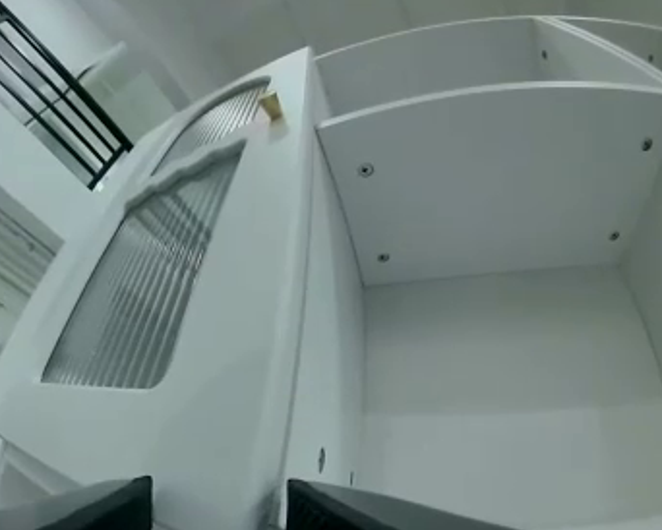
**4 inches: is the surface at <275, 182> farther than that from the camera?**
Yes.

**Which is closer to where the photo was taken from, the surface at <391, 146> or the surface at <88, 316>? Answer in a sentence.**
The surface at <88, 316> is closer to the camera.

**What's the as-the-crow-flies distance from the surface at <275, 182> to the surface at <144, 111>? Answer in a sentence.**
I get 153.2 inches.

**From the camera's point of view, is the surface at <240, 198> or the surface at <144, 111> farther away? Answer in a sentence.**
The more distant is the surface at <144, 111>.

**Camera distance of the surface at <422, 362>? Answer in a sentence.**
The surface at <422, 362> sits about 13.8 inches away.

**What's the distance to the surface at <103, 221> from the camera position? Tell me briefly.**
Maybe 12.1 inches.

